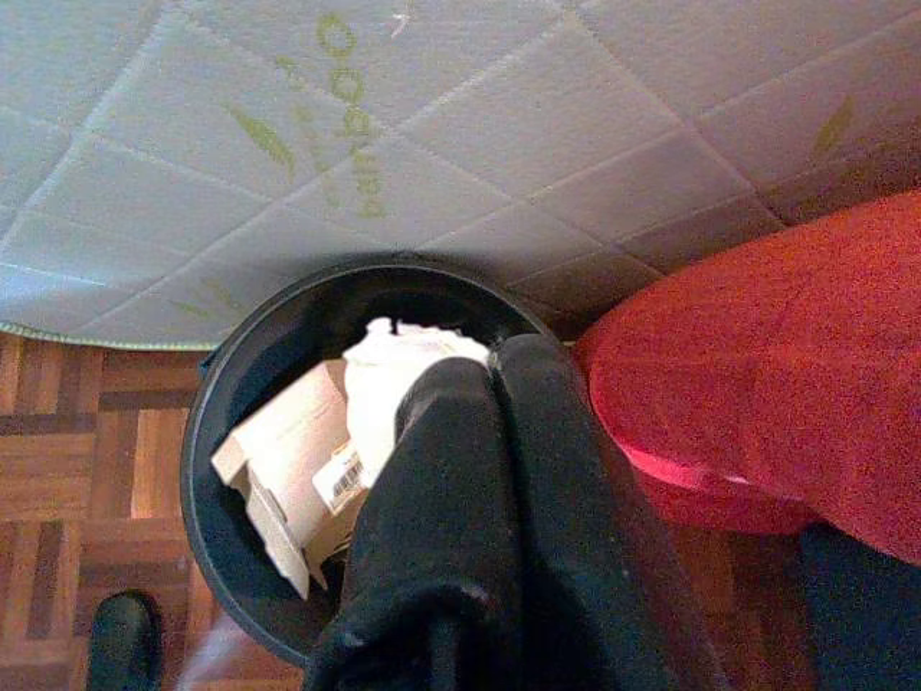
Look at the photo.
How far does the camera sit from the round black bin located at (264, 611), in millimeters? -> 412 mm
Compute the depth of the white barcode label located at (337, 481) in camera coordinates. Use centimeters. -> 53.5 cm
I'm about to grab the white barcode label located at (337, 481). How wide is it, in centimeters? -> 4.6 cm
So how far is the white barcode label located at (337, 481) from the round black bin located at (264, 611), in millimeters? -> 141 mm
